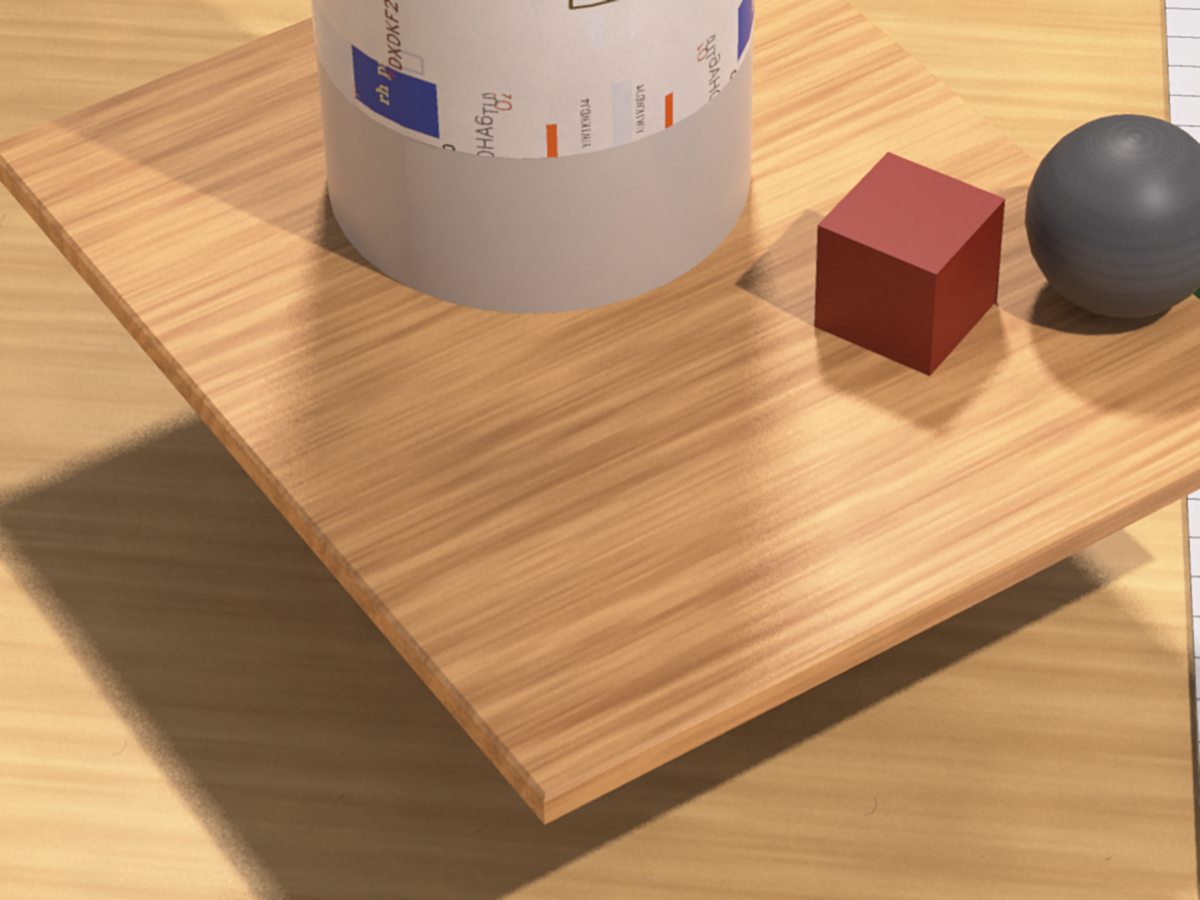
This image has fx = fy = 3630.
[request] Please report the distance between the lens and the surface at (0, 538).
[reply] 0.780 metres
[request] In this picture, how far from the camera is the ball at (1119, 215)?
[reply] 0.692 metres
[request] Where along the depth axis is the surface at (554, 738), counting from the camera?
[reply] 0.642 metres
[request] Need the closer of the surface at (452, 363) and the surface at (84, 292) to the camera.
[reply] The surface at (452, 363)
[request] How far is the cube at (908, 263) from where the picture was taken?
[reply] 0.692 metres
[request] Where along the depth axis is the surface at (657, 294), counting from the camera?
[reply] 0.727 metres
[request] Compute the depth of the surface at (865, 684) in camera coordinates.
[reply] 0.745 metres
